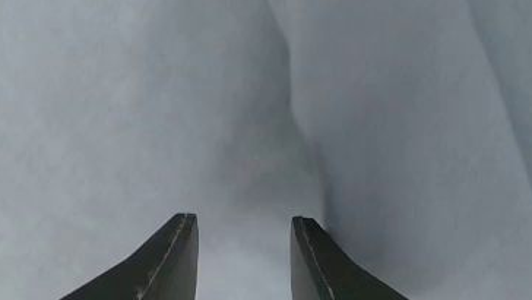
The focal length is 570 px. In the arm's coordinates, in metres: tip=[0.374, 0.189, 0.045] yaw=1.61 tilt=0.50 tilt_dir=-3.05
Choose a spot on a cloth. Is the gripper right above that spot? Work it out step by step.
Cloth: at (421, 28)
Where the gripper would land: (244, 183)
Gap right in the picture ~ 0.048 m
Gap up in the picture ~ 0.049 m
Picture right, in the arm's axes = (cos(yaw), sin(yaw)) = (cos(1.61), sin(1.61)) = (-0.039, 0.999)
Picture up, in the arm's axes = (-sin(yaw), cos(yaw)) = (-0.999, -0.039)
Move = gap right * picture right + gap up * picture up = 0.048 * (-0.039, 0.999) + 0.049 * (-0.999, -0.039) = (-0.051, 0.046) m
Goal = tip + move = (0.374, 0.189) + (-0.051, 0.046) = (0.323, 0.235) m
Distance to move = sqrt((-0.051)**2 + 0.046**2) = 0.069 m
Lined up (within 0.02 m)? 0.069 >= 0.02, so no
